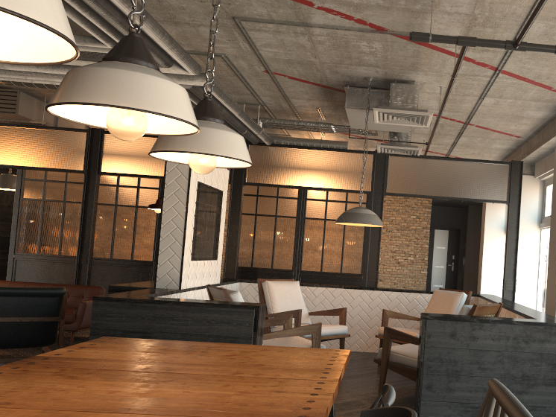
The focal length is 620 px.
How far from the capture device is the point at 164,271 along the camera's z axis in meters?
6.05

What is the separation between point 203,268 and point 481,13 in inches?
148

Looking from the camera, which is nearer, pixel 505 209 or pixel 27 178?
pixel 27 178

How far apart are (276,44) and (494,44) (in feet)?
7.59

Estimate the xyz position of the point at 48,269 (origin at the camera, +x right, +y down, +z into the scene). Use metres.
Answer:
(-3.37, 0.94, 10.60)

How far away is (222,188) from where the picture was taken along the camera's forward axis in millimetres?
7162

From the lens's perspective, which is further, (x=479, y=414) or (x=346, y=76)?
(x=346, y=76)

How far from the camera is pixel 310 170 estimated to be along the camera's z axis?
896 cm

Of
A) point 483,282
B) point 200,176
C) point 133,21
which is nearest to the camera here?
point 133,21

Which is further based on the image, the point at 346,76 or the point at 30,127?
the point at 30,127

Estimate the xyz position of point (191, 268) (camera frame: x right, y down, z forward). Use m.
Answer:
(-0.78, 0.58, 6.29)

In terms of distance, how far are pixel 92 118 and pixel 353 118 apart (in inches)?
227

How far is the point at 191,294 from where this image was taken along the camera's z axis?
20.8 feet

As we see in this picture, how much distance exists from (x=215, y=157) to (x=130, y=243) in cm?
826

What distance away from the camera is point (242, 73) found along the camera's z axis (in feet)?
22.9

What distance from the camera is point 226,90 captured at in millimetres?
7842

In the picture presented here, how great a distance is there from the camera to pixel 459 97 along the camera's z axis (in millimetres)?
6783

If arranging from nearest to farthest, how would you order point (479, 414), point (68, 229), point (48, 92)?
point (479, 414) → point (48, 92) → point (68, 229)

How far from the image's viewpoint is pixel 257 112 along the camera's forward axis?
29.2ft

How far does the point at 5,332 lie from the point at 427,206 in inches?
362

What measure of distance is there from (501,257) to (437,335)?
8038 mm

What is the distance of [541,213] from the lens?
911 cm

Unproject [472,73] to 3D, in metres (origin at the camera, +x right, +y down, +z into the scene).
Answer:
(1.88, -1.34, 5.87)
